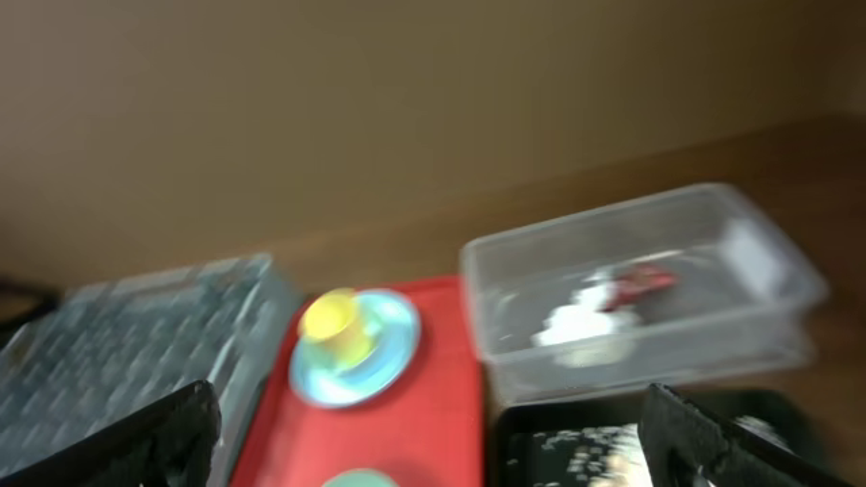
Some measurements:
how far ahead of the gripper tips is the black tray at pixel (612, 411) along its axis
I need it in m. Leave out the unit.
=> 0.256
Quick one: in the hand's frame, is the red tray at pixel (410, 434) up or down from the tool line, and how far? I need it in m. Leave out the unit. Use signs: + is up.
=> -0.338
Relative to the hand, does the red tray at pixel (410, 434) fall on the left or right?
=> left
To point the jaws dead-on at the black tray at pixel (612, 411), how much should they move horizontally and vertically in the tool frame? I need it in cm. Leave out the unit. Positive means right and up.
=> 18.1, -26.5
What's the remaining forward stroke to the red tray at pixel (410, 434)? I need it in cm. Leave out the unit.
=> 29.2
